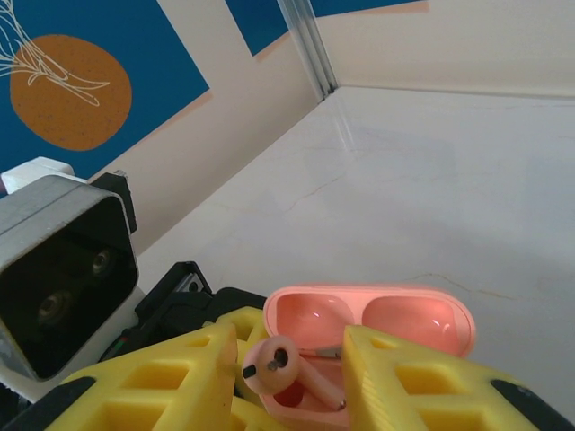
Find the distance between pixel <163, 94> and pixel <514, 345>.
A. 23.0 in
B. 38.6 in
A. 23.0 in
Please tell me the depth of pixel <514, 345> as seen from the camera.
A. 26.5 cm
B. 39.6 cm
A. 26.5 cm
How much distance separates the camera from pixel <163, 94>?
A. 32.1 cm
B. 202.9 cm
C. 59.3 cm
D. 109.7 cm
C. 59.3 cm
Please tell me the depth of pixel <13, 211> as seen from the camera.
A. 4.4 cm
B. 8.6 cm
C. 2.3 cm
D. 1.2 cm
B. 8.6 cm
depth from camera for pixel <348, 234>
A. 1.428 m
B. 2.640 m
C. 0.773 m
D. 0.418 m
D. 0.418 m
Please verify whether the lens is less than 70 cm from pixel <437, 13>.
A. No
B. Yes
B. Yes
